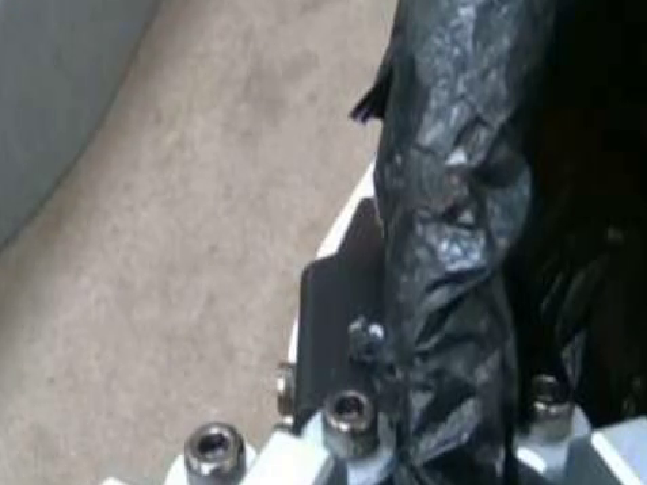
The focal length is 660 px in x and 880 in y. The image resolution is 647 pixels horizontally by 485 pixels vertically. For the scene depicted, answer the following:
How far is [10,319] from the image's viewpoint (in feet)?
2.081

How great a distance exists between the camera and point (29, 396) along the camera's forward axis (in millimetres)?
579

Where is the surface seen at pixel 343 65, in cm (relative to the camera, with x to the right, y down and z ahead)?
(2.4, -14.7, 72.5)

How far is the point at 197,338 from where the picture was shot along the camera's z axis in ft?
1.878

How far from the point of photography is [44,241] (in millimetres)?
684

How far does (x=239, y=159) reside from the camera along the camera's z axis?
0.683 metres

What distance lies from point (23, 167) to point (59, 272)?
10.1 centimetres

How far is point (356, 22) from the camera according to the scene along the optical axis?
76.4 cm

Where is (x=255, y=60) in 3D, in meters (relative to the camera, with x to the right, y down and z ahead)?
(-0.078, -0.161, 0.767)

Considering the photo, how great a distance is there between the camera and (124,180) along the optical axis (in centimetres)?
70.6

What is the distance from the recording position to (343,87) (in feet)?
2.315

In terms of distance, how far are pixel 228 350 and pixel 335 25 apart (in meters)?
0.351

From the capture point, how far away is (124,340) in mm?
588

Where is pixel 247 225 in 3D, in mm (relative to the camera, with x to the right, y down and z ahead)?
(-72, -12, 632)
